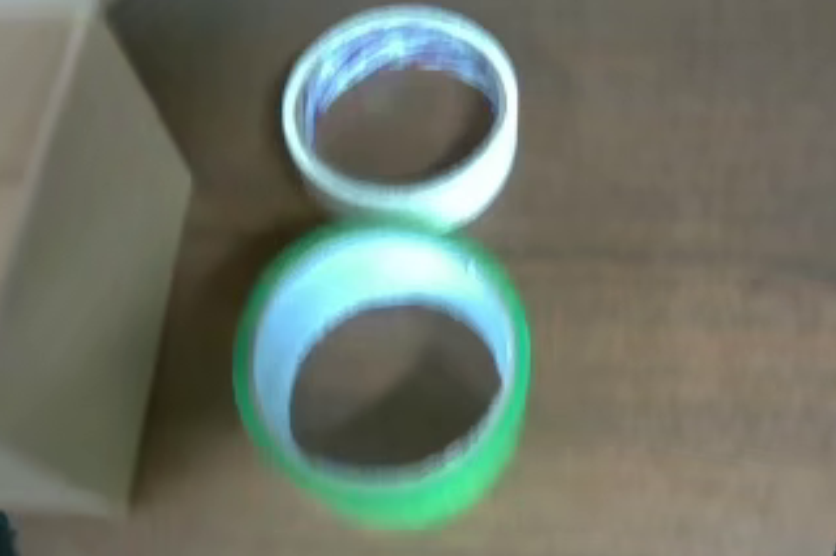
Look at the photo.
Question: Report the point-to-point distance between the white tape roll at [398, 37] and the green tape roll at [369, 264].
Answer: Somewhere around 115 mm.

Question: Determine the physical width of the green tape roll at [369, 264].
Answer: I'd estimate 88 mm.

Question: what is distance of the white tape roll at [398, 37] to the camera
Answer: 354 mm or so.

